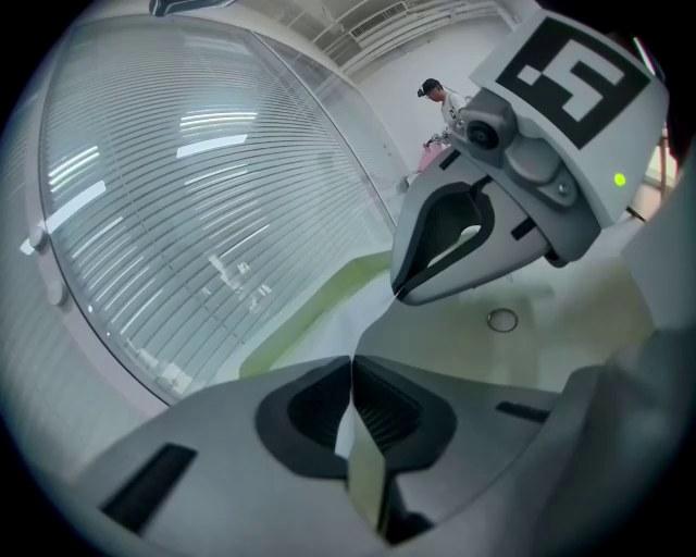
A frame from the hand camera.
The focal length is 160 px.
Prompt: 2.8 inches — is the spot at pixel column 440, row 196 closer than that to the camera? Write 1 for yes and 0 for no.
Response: 0

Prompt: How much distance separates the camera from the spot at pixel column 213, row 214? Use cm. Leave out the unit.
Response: 24.7

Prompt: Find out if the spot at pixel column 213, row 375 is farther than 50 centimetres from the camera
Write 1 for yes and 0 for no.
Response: 0

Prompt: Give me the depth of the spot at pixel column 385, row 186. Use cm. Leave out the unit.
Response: 101.0

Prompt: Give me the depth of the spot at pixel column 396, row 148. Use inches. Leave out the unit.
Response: 75.1

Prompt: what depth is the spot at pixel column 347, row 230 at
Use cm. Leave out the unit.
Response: 57.5

